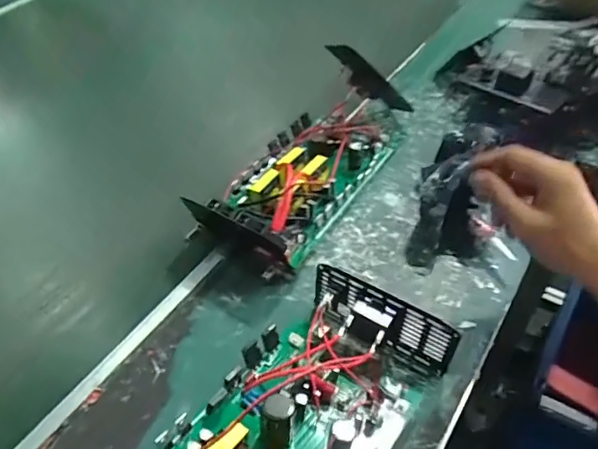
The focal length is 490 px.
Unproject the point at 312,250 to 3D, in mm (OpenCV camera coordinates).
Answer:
(15, 27, 524)

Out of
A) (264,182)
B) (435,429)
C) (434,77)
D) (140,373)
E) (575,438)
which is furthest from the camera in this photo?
(575,438)

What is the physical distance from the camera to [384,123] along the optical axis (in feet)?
2.231

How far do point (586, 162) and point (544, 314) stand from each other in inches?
26.33

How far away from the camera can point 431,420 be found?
403 mm

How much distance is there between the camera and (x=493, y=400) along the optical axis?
45.87 inches

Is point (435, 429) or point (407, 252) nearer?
point (435, 429)

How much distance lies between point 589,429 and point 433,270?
0.695 metres

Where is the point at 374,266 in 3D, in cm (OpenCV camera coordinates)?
(7.9, 4.4, 50.8)

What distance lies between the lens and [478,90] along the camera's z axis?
661 mm

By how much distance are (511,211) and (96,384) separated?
38.3 cm

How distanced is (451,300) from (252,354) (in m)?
0.205

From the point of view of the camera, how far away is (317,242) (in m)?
0.530

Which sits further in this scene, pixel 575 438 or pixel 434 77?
pixel 575 438

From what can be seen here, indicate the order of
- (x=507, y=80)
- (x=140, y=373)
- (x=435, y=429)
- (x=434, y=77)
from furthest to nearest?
1. (x=434, y=77)
2. (x=507, y=80)
3. (x=140, y=373)
4. (x=435, y=429)

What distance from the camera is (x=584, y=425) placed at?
0.941 metres

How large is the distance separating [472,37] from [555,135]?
26.8 cm

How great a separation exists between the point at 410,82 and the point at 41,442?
0.644m

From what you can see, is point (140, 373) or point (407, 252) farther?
point (407, 252)

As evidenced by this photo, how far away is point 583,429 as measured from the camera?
0.930 meters

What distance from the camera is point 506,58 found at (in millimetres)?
709

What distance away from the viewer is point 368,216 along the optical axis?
55.9cm

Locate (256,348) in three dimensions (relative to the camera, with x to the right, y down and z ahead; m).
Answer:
(-0.035, 0.103, 0.407)
